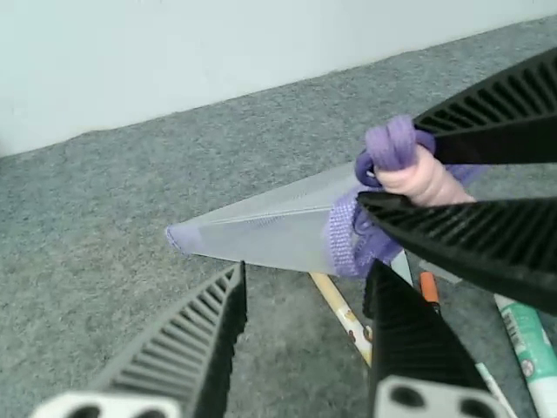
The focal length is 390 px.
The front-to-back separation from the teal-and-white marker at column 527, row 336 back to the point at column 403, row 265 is 1.9 inches.
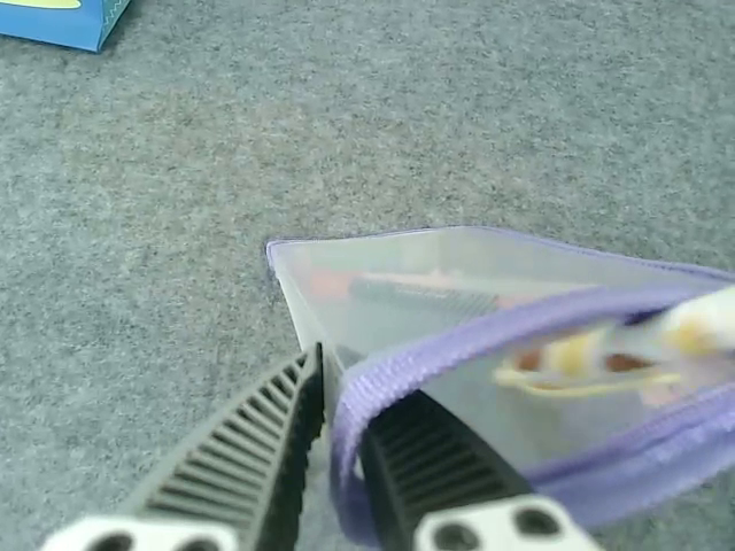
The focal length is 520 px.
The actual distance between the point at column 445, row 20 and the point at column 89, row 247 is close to 11.3 inches.
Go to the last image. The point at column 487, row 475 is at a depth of 3.5 inches.
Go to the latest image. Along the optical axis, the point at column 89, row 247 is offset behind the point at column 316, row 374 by 6.8 inches.
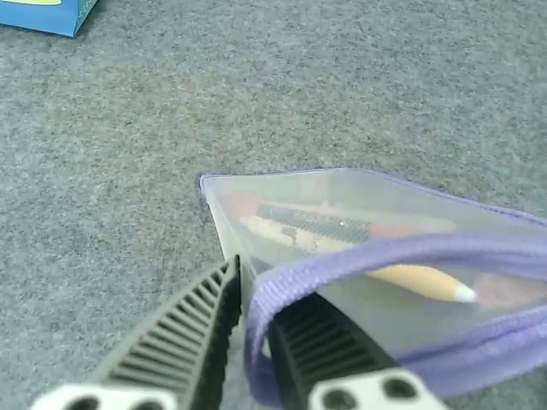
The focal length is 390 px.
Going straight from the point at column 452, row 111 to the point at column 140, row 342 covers 12.9 inches.
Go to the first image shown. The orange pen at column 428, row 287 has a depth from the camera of 11.1 inches.
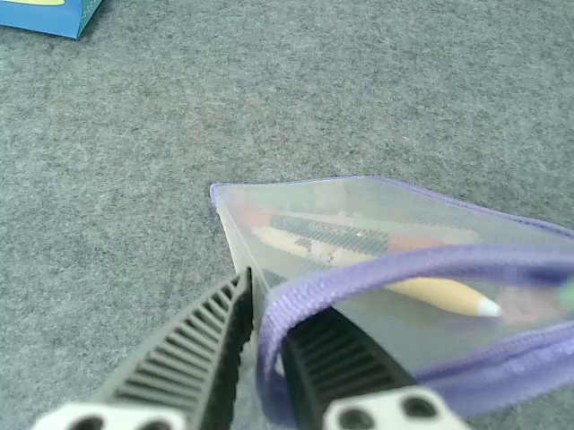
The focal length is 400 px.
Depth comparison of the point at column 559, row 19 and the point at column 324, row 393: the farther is the point at column 559, row 19.
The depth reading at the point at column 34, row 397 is 9.5 inches.
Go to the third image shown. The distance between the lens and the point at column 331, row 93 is 13.4 inches.
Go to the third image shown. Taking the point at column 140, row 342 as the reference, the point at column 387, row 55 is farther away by 10.5 inches.
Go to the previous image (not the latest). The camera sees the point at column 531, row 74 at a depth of 14.0 inches.
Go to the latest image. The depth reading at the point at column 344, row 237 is 9.7 inches.
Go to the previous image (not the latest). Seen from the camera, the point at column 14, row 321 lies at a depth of 10.1 inches.
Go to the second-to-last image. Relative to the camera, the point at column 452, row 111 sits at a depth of 13.2 inches.
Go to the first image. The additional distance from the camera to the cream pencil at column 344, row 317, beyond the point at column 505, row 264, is 7.5 inches.
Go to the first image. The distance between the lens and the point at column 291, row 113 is 18.3 inches.
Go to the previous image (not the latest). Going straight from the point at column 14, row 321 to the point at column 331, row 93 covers 11.6 inches.
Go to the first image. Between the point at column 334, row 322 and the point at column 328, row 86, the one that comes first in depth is the point at column 334, row 322.
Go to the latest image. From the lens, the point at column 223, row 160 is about 12.3 inches away.
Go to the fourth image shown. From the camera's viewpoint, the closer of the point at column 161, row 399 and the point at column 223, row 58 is the point at column 161, row 399.
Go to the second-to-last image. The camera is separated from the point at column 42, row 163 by 11.9 inches.
